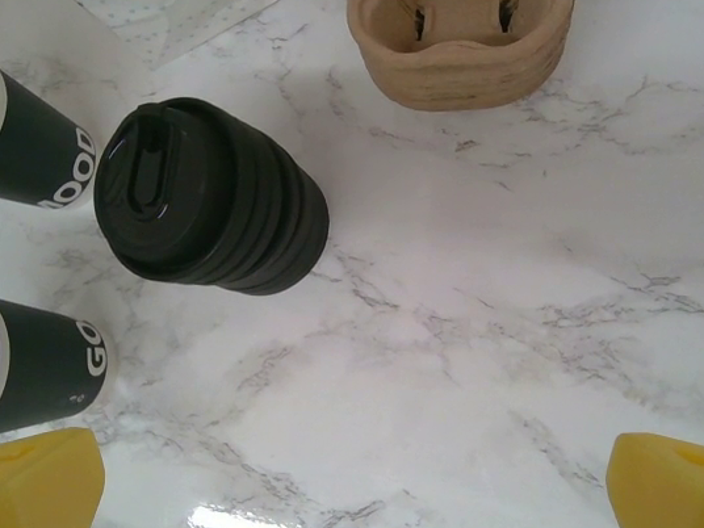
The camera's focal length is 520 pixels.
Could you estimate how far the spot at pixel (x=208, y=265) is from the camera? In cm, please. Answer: 23.5 centimetres.
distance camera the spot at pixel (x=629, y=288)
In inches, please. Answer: 10.8 inches.
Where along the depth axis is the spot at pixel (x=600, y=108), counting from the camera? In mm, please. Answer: 295 millimetres.
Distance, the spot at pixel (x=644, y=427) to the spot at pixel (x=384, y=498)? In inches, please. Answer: 5.6 inches.
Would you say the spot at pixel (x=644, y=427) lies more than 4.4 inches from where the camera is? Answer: Yes.
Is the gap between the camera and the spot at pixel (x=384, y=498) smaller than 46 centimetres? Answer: Yes.
